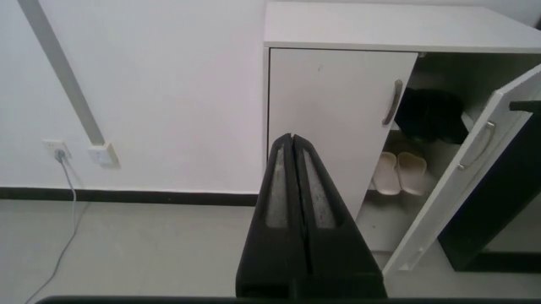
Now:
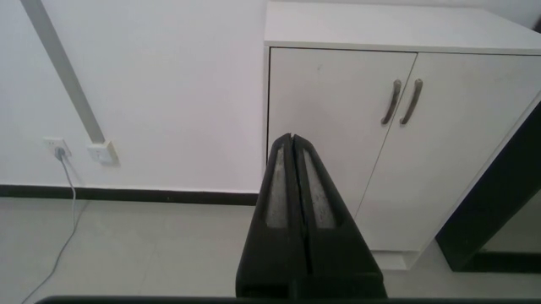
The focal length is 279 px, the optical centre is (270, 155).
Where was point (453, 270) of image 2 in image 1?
[455, 270]
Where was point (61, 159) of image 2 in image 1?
[61, 161]
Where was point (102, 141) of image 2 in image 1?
[102, 143]
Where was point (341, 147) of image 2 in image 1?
[342, 148]
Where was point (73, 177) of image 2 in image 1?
[73, 179]
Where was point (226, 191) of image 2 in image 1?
[226, 192]
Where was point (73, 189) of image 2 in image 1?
[74, 191]
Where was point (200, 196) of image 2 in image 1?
[201, 197]
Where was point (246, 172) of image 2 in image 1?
[245, 174]
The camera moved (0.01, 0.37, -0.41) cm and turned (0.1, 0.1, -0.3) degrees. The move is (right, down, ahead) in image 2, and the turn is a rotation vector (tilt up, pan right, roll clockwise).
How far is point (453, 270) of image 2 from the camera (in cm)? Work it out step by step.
In image 1: (455, 270)
Lens distortion: small
With the camera's turn undone = (455, 270) rotated by (-0.1, -0.1, 0.3) degrees = (454, 271)
Shift in x = 454 - 453 = 1 px, too small to triangulate
Estimated depth ≈ 94.4 cm
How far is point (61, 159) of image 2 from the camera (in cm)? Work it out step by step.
In image 1: (61, 161)
Lens distortion: small
With the camera's turn undone = (61, 161) rotated by (-0.1, -0.1, 0.3) degrees = (60, 160)
Shift in x = 60 - 61 = -1 px, too small to triangulate
Estimated depth ≈ 96.9 cm
